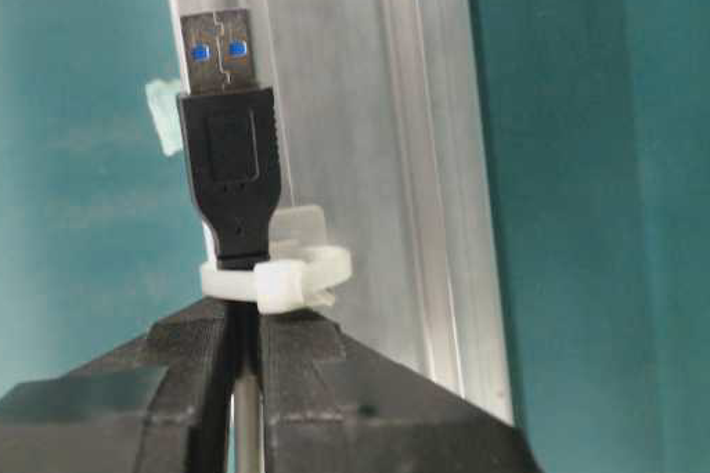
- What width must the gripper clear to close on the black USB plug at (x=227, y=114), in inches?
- Looks like 0.6 in.
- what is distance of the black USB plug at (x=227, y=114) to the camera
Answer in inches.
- It's about 5.7 in away.
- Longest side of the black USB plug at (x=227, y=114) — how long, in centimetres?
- Best guess, 4.2 cm.
